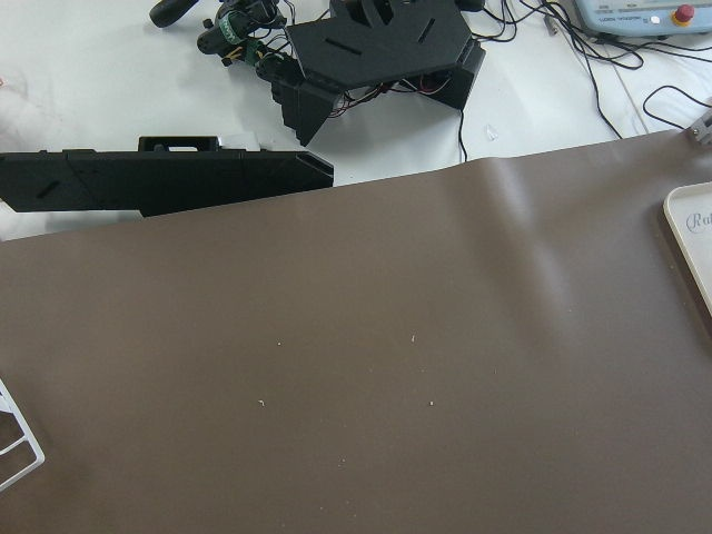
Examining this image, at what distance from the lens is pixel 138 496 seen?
1.607ft

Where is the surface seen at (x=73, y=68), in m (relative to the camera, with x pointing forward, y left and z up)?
(0.777, 0.426, 0.304)

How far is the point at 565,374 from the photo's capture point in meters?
0.577

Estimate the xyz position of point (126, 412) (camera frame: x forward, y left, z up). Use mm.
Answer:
(516, 230, -142)

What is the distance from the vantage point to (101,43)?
2.619 feet

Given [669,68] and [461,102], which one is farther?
[669,68]

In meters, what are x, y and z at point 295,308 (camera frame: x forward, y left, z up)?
(0.572, 0.068, -0.043)

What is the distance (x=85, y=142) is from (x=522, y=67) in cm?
69.9

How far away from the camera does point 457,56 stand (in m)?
0.695

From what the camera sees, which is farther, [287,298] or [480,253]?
[480,253]

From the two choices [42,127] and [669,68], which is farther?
[669,68]

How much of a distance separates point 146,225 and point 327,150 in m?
0.297

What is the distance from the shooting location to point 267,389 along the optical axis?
1.765 ft

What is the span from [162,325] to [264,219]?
0.163 meters

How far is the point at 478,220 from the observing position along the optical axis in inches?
25.01

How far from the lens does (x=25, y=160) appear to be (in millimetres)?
552

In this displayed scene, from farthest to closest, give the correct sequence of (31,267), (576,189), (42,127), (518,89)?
(518,89)
(42,127)
(576,189)
(31,267)

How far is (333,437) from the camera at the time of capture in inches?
20.77

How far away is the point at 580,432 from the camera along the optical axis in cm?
55.6

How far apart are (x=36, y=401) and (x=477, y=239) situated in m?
0.506

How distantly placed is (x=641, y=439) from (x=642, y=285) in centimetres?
18.3

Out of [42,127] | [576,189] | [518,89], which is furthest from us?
[518,89]

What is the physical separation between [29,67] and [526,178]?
0.740m
